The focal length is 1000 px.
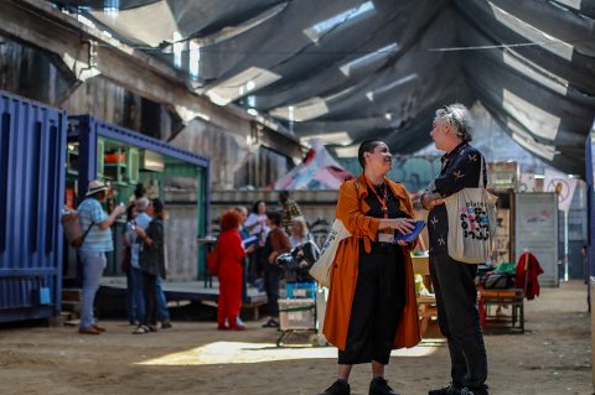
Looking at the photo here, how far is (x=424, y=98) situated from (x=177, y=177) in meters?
13.1

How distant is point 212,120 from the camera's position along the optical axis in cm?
2434

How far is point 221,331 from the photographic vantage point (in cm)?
1263

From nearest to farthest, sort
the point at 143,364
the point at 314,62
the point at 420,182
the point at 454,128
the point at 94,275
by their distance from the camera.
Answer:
the point at 454,128 → the point at 143,364 → the point at 94,275 → the point at 314,62 → the point at 420,182

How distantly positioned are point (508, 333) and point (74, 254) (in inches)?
254

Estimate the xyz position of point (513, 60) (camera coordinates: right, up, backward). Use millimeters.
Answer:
(4720, 3004, -21984)

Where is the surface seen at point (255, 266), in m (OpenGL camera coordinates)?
(-0.58, -0.97, -14.08)

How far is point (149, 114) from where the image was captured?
22436mm

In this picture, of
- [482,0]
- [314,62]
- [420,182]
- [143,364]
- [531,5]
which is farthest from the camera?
[420,182]

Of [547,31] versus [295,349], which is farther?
[547,31]

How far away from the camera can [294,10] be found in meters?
18.6

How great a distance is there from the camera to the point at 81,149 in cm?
1412

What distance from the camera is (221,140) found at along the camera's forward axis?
91.9ft

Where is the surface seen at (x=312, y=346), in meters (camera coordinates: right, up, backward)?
(0.16, -1.55, -10.46)

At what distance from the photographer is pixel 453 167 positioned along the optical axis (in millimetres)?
5806

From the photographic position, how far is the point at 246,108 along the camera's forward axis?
25588mm

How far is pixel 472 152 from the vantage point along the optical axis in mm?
5815

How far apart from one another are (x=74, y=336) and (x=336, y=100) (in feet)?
53.0

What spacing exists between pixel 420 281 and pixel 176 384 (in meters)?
4.89

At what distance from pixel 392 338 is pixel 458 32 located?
21380 mm

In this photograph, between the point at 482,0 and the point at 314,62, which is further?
the point at 314,62

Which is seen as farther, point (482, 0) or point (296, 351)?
point (482, 0)

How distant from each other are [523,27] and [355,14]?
4.28 m
